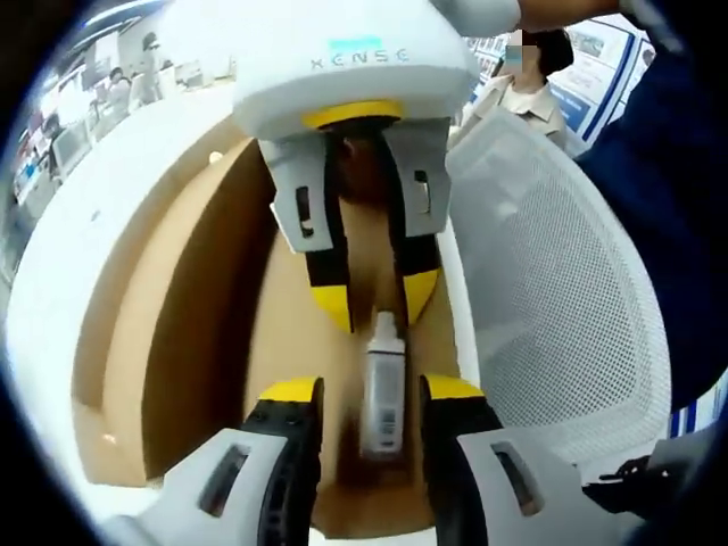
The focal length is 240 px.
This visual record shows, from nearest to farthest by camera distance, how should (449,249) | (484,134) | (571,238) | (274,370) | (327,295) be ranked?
(327,295), (274,370), (571,238), (449,249), (484,134)

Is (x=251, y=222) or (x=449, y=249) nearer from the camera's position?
(x=251, y=222)

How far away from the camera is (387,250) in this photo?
9.16 inches

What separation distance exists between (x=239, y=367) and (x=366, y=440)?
0.361 feet

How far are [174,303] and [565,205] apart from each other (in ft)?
1.15

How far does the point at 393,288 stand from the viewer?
21.1cm

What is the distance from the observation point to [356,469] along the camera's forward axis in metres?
0.12

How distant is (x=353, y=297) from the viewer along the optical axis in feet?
0.67

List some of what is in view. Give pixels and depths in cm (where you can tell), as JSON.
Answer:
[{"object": "open shoe box", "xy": [171, 342]}, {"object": "small white tube", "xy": [383, 386], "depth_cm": 14.4}]

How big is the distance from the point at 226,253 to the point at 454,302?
0.696 ft

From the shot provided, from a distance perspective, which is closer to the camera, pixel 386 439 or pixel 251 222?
pixel 386 439

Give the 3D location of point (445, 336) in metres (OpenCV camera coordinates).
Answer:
(0.039, 0.035, 0.122)

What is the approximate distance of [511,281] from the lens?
0.776 ft

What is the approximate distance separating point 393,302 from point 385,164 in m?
0.12

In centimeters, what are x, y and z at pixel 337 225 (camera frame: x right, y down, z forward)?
(-1.9, -2.4, 12.3)

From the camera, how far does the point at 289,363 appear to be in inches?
6.63

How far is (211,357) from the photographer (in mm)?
133

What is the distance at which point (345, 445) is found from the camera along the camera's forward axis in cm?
13.6
